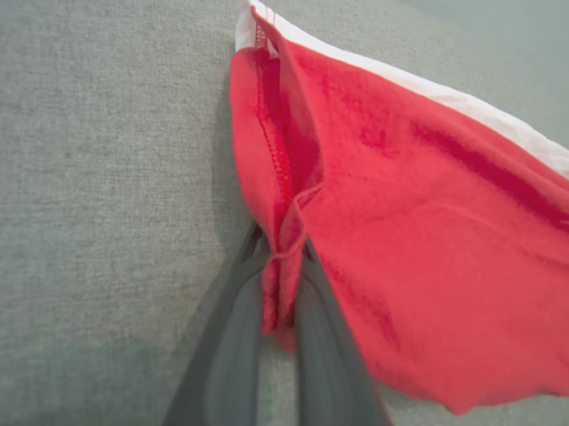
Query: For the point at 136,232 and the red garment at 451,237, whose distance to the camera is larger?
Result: Looks like the red garment at 451,237.
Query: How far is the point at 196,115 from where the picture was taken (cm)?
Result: 12.5 centimetres, roughly.
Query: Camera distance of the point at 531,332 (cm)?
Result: The depth is 14.0 centimetres.
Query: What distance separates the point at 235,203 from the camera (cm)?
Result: 11.6 centimetres.
